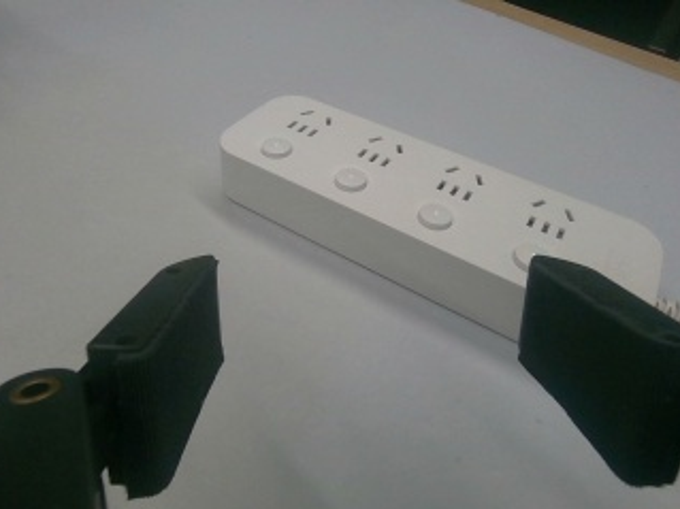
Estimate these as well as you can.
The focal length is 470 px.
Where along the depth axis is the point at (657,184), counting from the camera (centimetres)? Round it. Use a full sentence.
The point at (657,184) is at a depth of 29 centimeters.

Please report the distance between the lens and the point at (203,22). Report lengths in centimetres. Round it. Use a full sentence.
From where the picture was taken, the point at (203,22) is about 40 centimeters away.

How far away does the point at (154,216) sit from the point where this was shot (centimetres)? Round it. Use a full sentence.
The z-distance from the camera to the point at (154,216) is 23 centimeters.

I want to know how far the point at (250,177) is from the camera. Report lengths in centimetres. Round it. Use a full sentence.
Relative to the camera, the point at (250,177) sits at a depth of 22 centimeters.

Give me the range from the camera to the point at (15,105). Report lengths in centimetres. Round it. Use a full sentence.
The distance between the lens and the point at (15,105) is 29 centimeters.

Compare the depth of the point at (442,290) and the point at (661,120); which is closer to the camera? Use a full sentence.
In the depth comparison of the point at (442,290) and the point at (661,120), the closer one is the point at (442,290).

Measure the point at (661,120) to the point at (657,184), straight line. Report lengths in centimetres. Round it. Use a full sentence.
The vector from the point at (661,120) to the point at (657,184) has a length of 8 centimeters.

